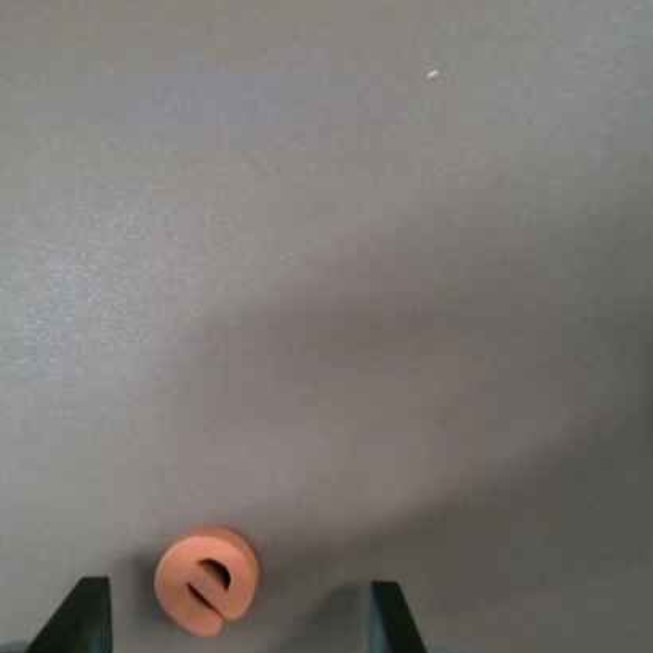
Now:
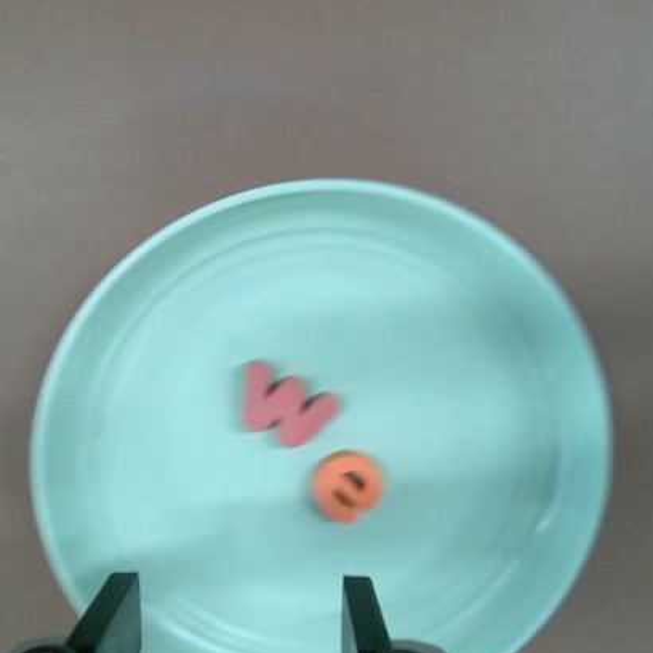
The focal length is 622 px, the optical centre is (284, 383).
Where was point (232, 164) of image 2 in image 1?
out of view
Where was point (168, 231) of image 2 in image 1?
out of view
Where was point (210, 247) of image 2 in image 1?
out of view
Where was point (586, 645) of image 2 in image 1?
out of view
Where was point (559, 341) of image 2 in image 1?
out of view
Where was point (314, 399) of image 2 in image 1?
out of view
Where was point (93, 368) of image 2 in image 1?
out of view
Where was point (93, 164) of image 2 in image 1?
out of view
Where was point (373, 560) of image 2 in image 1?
out of view
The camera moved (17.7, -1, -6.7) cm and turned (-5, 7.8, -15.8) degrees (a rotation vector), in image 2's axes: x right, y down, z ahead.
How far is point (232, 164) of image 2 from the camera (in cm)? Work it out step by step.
Match in image 1: out of view, so can't triangulate
Estimated depth ~ 21.6 cm
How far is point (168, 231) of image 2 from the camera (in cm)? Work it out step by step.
Match in image 1: out of view, so can't triangulate
Estimated depth ~ 19.2 cm
